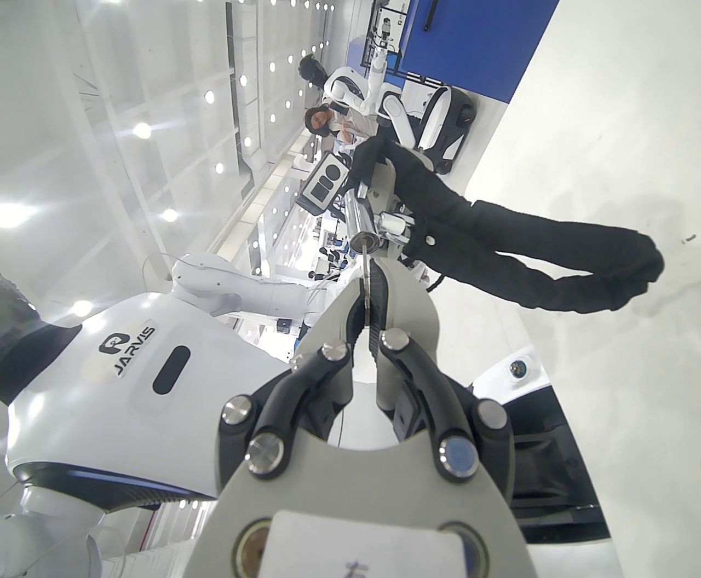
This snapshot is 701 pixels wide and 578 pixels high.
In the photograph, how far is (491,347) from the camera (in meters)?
1.337

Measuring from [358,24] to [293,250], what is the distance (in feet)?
15.104

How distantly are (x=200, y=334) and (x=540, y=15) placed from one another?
136.0cm

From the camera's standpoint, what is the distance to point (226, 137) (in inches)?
174.01

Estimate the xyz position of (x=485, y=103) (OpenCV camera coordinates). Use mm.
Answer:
(983, -1325, 1945)

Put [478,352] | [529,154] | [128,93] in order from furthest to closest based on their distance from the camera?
[128,93]
[478,352]
[529,154]

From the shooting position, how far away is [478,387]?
80.9 centimetres

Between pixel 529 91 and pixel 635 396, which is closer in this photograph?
pixel 635 396

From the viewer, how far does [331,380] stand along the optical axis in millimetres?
82

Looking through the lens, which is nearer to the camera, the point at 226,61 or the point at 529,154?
the point at 529,154

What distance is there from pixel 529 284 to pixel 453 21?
43.93 inches

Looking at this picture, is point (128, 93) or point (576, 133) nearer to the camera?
point (576, 133)

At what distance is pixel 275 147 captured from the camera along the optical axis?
18.872 feet

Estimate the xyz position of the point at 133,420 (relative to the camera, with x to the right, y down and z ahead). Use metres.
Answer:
(-0.268, 0.172, 0.292)

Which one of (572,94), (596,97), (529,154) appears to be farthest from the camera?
(529,154)

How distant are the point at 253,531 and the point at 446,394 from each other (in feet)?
0.175

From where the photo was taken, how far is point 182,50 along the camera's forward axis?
3.256 meters

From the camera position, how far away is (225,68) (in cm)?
398.9

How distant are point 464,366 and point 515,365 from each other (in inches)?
34.84

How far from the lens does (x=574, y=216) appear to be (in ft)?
1.113

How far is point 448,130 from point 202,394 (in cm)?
229.4

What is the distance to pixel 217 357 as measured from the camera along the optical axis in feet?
1.327

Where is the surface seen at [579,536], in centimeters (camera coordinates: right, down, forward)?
(44.5, 52.1, 46.5)
